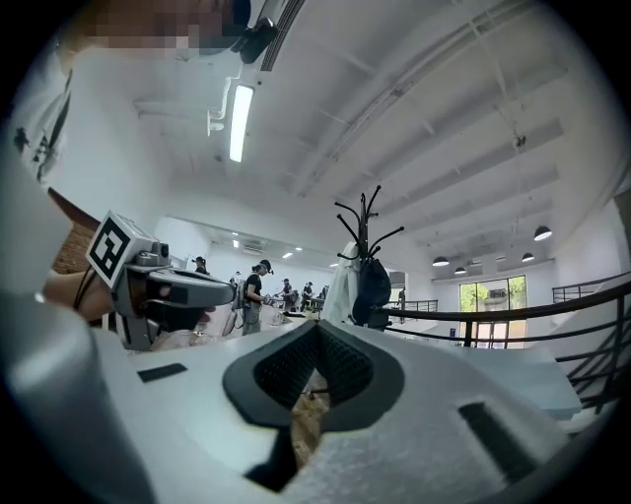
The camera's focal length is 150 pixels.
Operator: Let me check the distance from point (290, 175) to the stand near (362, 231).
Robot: 294 cm
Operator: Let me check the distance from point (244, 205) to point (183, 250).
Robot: 302 cm
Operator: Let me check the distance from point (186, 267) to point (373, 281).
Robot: 600 cm
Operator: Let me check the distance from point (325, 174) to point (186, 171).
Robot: 329 cm
